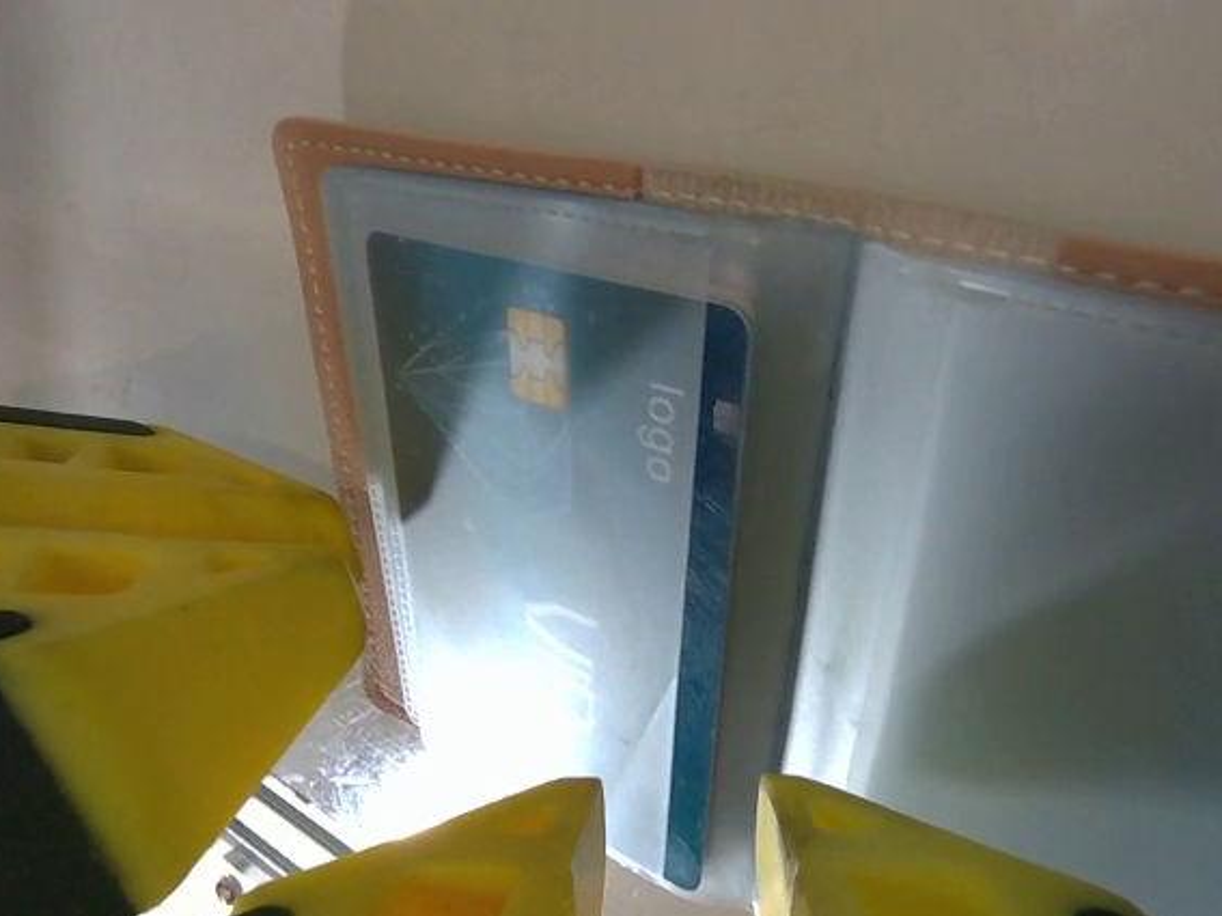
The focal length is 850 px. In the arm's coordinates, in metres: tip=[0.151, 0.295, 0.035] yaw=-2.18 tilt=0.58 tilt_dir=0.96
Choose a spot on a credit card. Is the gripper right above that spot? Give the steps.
Credit card: pixel (567, 518)
Going straight down, the gripper lands at: (744, 747)
Gap right in the picture ≈ -0.024 m
Gap up in the picture ≈ 0.026 m
Picture right, in the arm's axes = (cos(yaw), sin(yaw)) = (cos(-2.18), sin(-2.18)) = (-0.572, -0.820)
Picture up, in the arm's axes = (-sin(yaw), cos(yaw)) = (0.820, -0.572)
Move = gap right × picture right + gap up × picture up = -0.024 × (-0.572, -0.820) + 0.026 × (0.820, -0.572) = (0.035, 0.005) m
Target = tip + move = (0.151, 0.295) + (0.035, 0.005) = (0.186, 0.300) m
Length of the move = √(0.035² + 0.005²) = 0.035 m
Lined up (within 0.02 m)? 0.035 ≥ 0.02, so no
